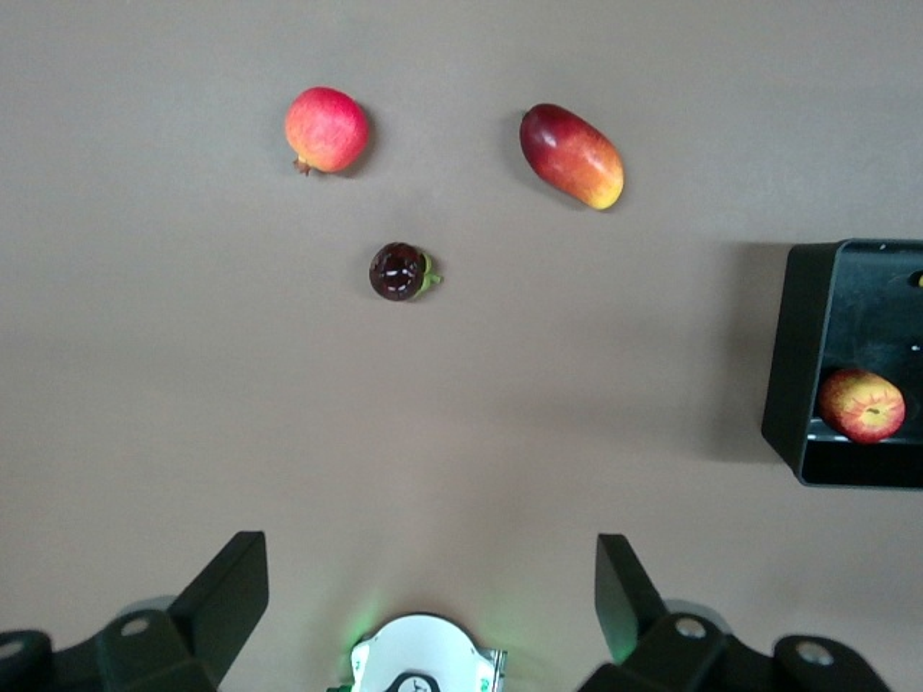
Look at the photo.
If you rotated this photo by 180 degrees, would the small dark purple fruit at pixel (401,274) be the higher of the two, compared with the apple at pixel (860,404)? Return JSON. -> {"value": "no"}
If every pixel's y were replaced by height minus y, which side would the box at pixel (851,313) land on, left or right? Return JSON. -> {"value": "right"}
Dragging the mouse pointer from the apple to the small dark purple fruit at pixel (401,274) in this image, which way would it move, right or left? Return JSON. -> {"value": "left"}
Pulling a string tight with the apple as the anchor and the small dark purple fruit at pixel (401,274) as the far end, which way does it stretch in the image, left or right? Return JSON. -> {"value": "left"}
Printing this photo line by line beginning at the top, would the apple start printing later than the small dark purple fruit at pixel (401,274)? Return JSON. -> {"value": "yes"}
